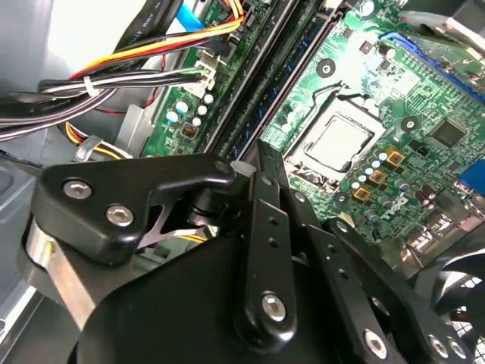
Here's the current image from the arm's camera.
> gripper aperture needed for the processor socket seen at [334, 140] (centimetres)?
~6 cm
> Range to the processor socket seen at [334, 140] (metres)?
~0.21 m
